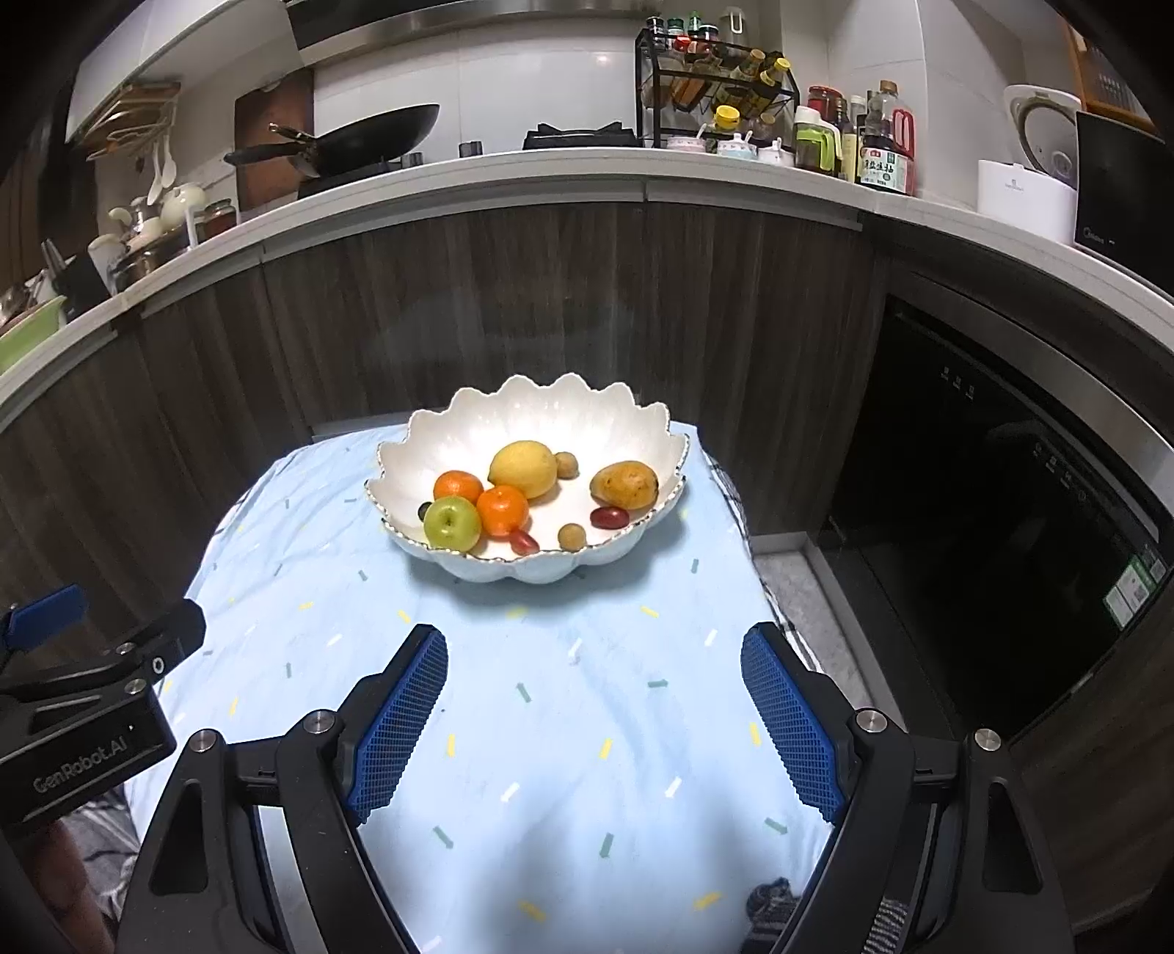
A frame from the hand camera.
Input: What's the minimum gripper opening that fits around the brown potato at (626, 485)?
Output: 41 millimeters.
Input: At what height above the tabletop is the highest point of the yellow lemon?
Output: 56 millimeters.
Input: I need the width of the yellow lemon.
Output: 58 millimeters.
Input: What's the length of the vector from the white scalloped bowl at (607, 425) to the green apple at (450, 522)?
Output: 204 millimeters.
